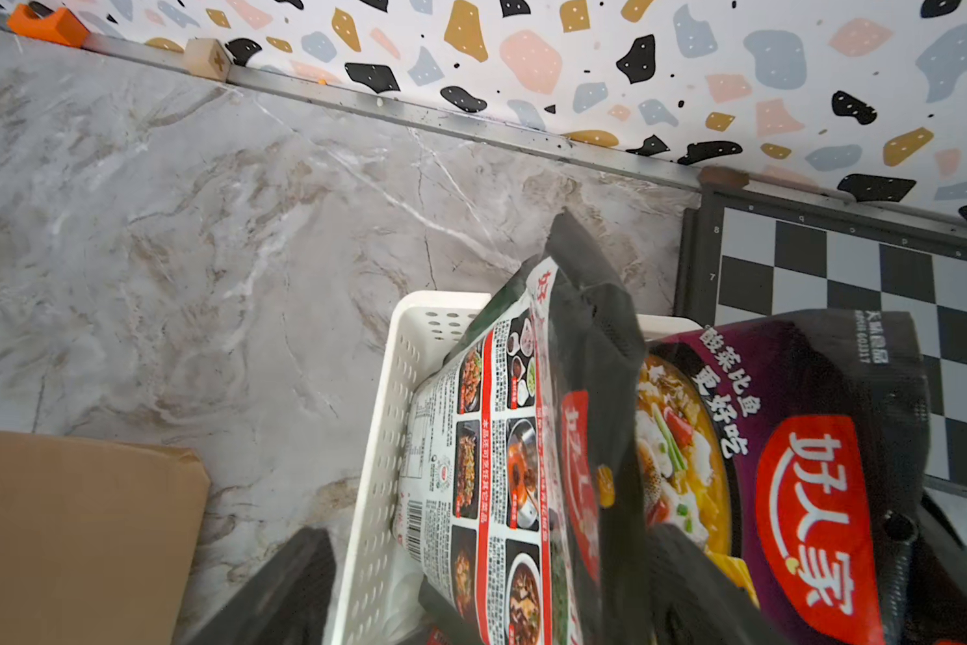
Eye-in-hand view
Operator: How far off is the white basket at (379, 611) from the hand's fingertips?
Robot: My estimate: 249 mm.
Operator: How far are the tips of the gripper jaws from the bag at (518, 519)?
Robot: Distance is 74 mm.
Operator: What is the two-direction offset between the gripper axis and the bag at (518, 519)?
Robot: Move 10 mm right and 54 mm down.
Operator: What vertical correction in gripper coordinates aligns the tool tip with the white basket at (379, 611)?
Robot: It's 212 mm down in the gripper's frame.
